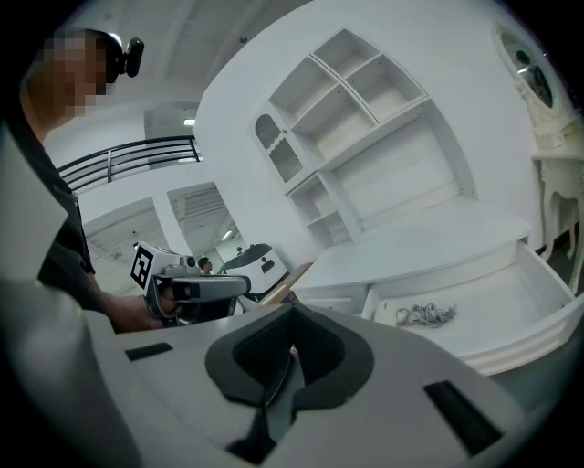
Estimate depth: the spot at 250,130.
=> approximately 894 mm
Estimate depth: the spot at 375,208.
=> approximately 840 mm
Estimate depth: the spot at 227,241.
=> approximately 5490 mm
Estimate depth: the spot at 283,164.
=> approximately 857 mm
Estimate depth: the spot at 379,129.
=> approximately 505 mm
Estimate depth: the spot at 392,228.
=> approximately 720 mm
